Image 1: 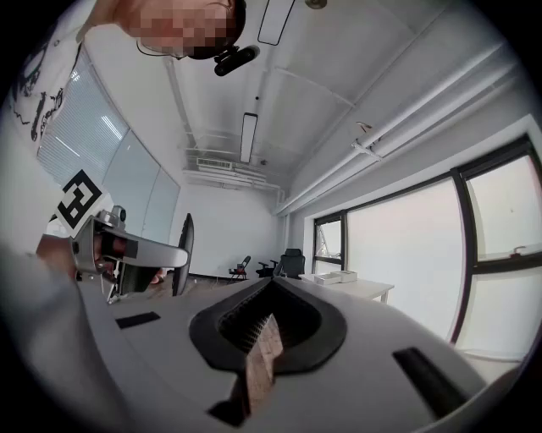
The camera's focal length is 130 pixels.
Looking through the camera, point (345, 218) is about 6.6 feet away.
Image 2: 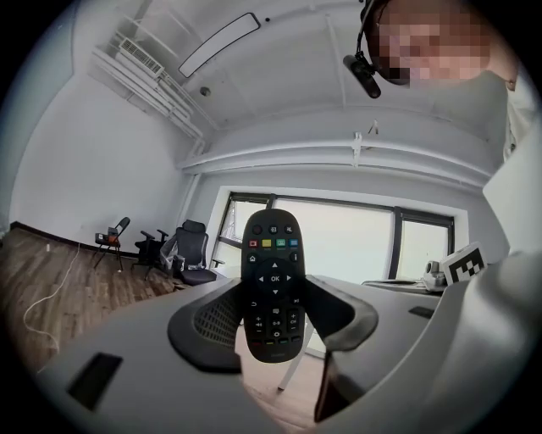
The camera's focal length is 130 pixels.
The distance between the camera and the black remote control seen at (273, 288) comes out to 0.3 feet.
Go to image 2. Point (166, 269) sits 5.4 feet from the camera.
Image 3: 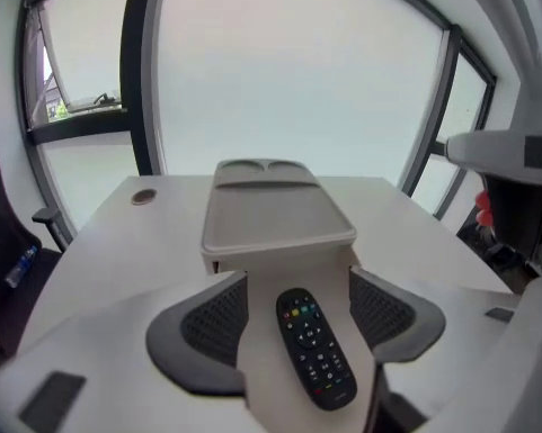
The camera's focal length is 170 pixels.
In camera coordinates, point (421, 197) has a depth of 3.9 feet.
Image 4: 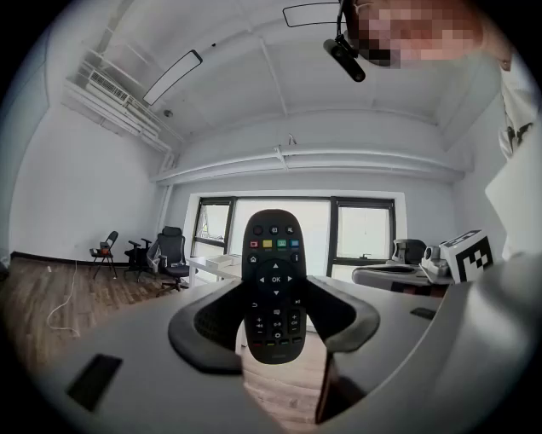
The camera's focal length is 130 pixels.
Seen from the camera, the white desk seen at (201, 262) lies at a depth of 4.1 feet.
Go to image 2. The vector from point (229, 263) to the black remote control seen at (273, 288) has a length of 7.2 feet.
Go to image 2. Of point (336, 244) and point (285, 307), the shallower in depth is point (285, 307).
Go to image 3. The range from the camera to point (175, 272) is 0.8 feet.
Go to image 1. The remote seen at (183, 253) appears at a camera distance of 0.5 feet.
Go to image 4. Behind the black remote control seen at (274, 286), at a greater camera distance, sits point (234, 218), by 7.1 feet.
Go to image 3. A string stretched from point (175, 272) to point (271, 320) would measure 0.5 feet.
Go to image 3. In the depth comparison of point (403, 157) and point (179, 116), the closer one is point (179, 116).
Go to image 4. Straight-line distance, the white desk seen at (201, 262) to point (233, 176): 4.6 feet.
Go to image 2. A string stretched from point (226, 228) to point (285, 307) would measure 7.8 feet.
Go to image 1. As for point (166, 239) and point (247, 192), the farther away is point (247, 192).
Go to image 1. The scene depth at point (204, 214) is 11.0 feet.
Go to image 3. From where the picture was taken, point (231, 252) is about 0.6 feet away.
